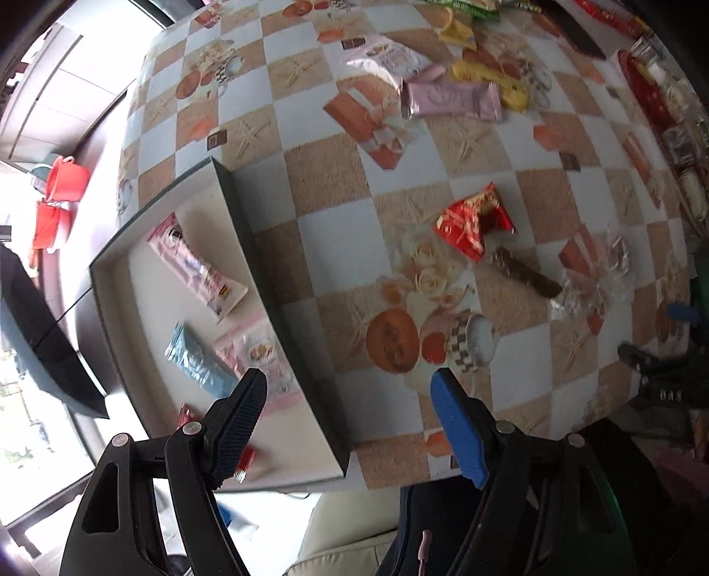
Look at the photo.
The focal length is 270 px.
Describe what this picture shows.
A gripper is held over a table with a checked, patterned cloth, where several wrapped snacks lie loose and others sit in a shallow open box.
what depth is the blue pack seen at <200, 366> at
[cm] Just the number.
21.1
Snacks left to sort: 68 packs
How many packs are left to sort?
There are 68 packs left to sort.
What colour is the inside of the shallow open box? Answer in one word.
White
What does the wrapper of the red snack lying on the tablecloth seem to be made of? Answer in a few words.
Shiny plastic or foil
